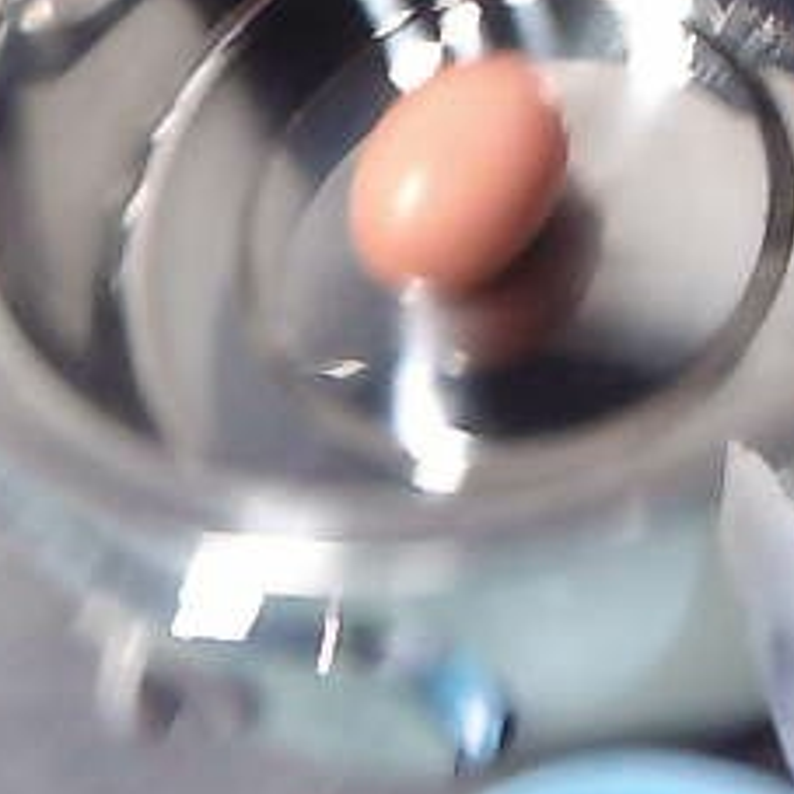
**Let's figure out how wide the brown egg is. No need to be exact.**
0.04 m.

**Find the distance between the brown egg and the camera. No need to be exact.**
0.34 m.

